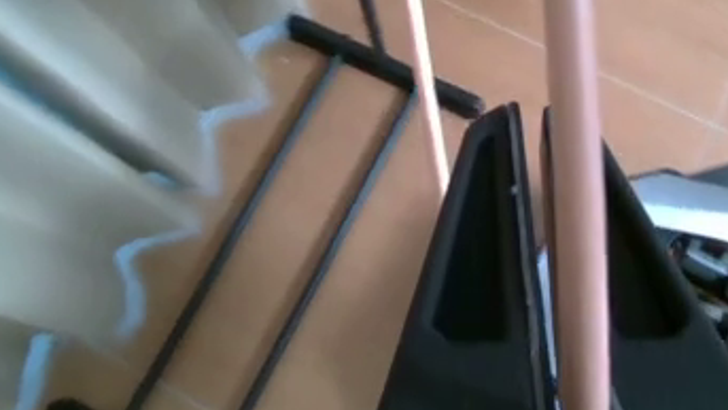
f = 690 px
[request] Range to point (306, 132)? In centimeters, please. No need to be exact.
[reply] 132 centimeters
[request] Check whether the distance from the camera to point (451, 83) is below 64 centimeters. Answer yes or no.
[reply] No
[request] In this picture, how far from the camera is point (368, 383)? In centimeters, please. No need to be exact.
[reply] 119 centimeters
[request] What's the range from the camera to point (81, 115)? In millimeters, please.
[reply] 939 millimeters
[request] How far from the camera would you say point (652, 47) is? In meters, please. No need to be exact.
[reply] 1.26 meters
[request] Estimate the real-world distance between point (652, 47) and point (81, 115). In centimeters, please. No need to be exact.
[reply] 98 centimeters
